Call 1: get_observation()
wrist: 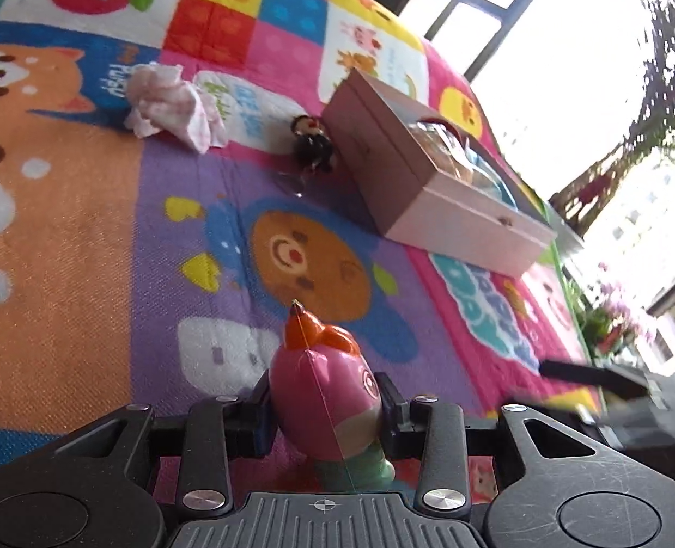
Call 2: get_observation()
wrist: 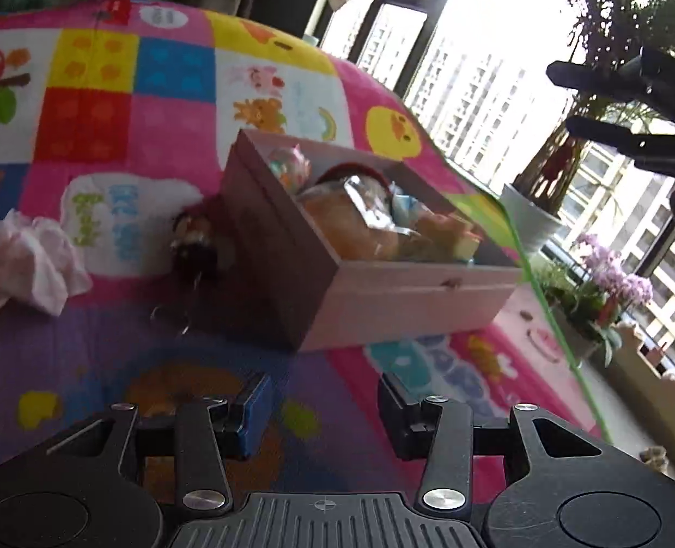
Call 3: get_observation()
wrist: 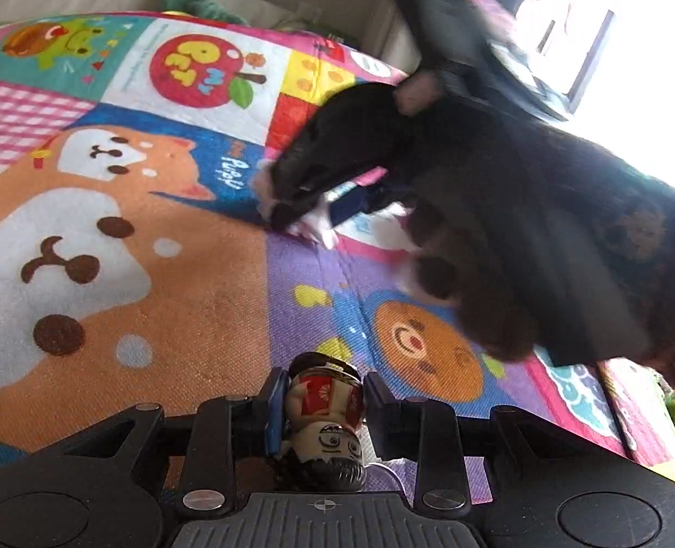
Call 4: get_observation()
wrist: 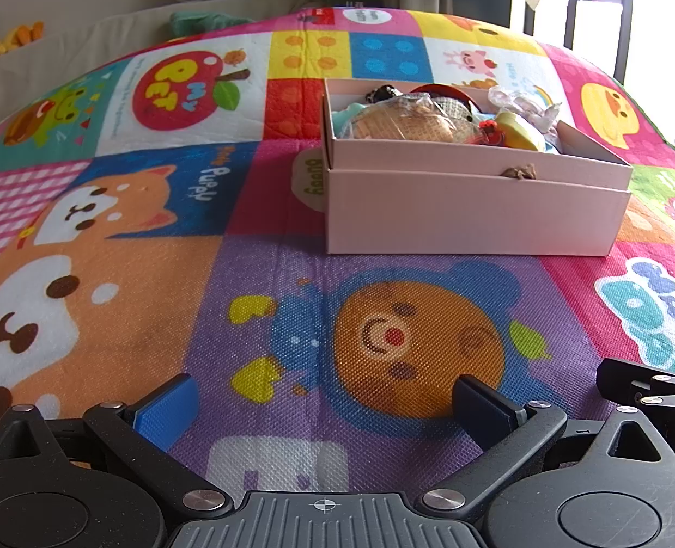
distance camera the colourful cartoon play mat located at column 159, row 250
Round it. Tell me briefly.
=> About 23 centimetres.
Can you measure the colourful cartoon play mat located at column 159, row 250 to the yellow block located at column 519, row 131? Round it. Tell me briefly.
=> Somewhere around 22 centimetres.
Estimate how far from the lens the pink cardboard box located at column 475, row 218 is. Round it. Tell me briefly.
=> 22 centimetres from the camera.
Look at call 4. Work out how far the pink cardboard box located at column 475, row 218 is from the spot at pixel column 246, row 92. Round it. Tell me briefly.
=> It's about 33 centimetres.
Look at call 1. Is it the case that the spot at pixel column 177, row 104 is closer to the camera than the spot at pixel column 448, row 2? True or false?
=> true
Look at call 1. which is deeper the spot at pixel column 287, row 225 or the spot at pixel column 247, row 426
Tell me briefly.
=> The spot at pixel column 287, row 225.
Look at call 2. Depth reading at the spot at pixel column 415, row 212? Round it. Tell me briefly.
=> Somewhere near 35 centimetres.
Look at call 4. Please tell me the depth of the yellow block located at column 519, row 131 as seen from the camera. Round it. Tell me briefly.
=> Looks like 20 centimetres.
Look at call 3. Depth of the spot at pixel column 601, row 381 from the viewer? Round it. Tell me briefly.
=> The spot at pixel column 601, row 381 sits about 33 centimetres away.
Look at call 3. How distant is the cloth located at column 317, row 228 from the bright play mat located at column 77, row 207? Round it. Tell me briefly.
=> Straight line: 16 centimetres.
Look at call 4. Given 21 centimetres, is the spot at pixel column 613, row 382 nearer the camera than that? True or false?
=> true
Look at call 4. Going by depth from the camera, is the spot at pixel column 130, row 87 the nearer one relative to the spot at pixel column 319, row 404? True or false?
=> false
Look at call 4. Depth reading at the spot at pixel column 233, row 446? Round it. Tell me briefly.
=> Depth: 13 centimetres.
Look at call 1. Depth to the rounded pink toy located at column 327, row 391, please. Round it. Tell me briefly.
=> It's 11 centimetres away.
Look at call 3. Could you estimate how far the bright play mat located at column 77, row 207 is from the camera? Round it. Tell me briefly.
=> Its depth is about 20 centimetres.
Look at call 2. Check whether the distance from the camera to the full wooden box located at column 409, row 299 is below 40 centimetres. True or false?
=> true
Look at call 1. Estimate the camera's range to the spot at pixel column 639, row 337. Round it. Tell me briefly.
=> The depth is 126 centimetres.
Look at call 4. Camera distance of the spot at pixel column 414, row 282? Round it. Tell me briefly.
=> The spot at pixel column 414, row 282 sits about 22 centimetres away.
